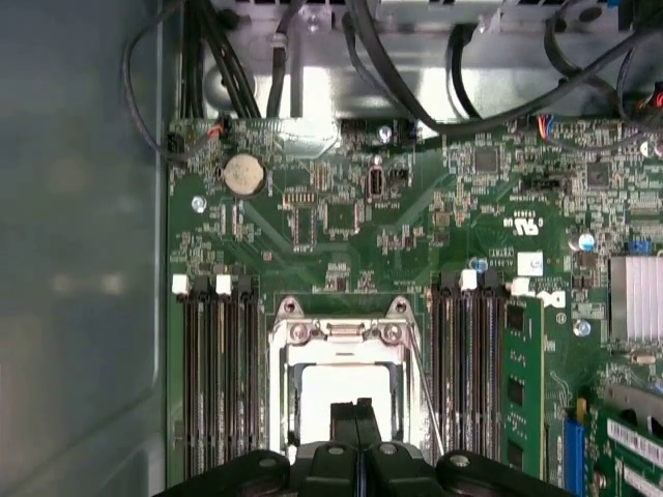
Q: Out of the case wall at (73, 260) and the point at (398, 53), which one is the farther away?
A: The point at (398, 53)
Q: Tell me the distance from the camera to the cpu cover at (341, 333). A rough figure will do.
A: Roughly 20 cm
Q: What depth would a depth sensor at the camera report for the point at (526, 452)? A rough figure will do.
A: Roughly 18 cm
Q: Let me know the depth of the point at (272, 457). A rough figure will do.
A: Roughly 10 cm
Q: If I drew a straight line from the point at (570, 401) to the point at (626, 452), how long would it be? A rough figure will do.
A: Roughly 4 cm
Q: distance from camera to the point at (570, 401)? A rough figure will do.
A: Roughly 21 cm
